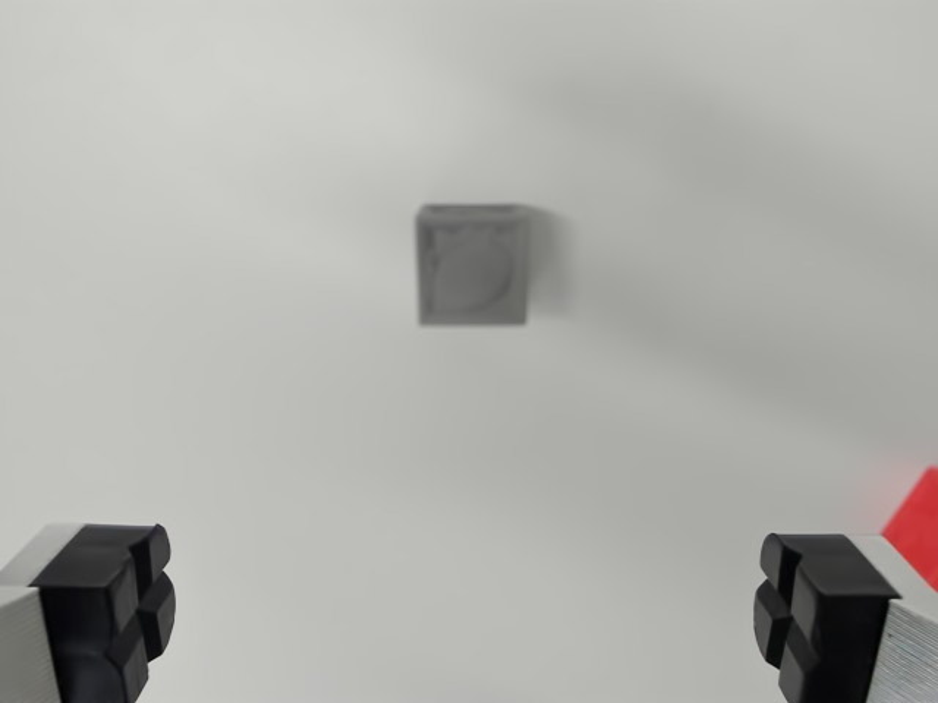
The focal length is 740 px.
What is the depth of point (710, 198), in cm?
40.0
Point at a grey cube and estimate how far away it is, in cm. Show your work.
Location: (471, 245)
Edges: (418, 265), (526, 265)
Apparent size = 526 - 418 = 108 px
True size ~ 5.3 cm
Depth = focal length * true size / apparent size = 740 * 5.3 / 108 = 36.3 cm
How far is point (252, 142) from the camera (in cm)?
39.5
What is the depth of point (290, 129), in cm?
39.3
